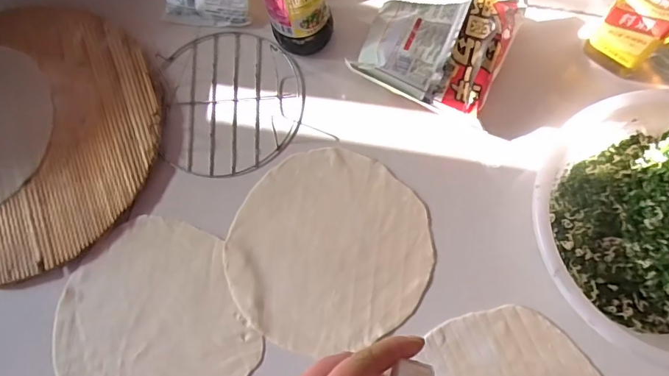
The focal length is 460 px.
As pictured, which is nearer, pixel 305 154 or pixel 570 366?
pixel 570 366

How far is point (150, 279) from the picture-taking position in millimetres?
506

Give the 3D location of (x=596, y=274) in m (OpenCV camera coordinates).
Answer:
(0.249, 0.082, 0.435)

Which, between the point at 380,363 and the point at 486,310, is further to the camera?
the point at 486,310

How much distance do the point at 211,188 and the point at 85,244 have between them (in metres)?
0.145

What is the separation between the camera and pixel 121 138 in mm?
533

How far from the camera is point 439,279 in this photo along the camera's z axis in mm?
485

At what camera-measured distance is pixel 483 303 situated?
484mm

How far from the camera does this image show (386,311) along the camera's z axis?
0.476m

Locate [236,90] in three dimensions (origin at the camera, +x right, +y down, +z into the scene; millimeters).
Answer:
(-116, -116, 555)

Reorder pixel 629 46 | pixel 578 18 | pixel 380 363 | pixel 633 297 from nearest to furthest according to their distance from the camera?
pixel 380 363 < pixel 633 297 < pixel 629 46 < pixel 578 18

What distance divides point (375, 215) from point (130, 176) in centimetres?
27.8

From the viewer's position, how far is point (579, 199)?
46.0 cm

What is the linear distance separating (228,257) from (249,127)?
151 millimetres

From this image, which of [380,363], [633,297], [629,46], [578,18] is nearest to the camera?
[380,363]

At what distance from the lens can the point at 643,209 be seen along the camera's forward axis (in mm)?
431

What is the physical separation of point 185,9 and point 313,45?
16.5cm

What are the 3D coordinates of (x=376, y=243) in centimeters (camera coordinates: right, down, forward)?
(4.5, 6.0, 49.5)

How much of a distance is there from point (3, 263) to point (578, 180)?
60.4 centimetres

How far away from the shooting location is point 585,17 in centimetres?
54.1

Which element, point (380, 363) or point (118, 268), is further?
point (118, 268)

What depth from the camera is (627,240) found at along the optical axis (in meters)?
0.429

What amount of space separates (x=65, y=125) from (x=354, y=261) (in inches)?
14.23
